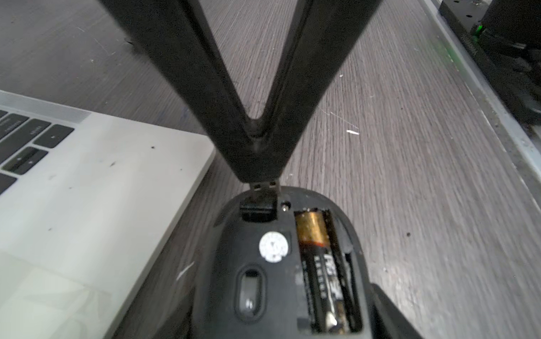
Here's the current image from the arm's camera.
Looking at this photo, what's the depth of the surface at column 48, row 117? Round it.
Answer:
~17cm
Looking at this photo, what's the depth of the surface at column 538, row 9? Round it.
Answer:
~17cm
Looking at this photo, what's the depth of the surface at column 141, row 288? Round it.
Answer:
~11cm
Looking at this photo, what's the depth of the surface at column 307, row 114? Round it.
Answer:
~6cm
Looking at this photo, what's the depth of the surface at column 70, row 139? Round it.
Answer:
~15cm
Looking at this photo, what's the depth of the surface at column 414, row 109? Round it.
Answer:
~17cm
